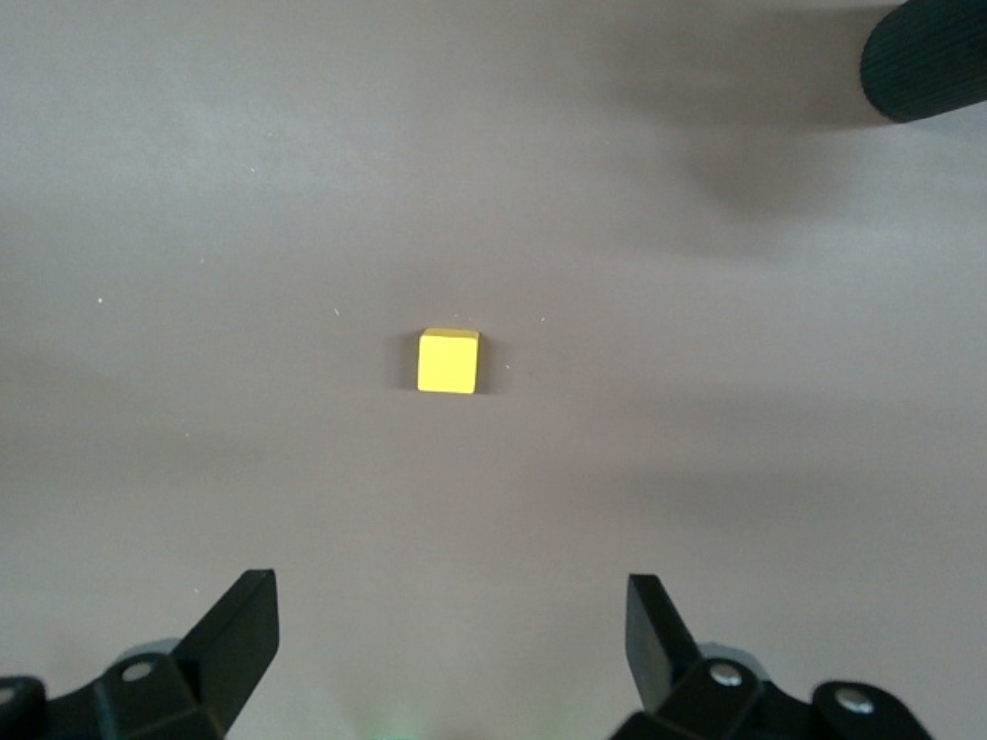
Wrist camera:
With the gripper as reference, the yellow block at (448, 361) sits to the left.
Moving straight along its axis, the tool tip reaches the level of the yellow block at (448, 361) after 36.0 cm.
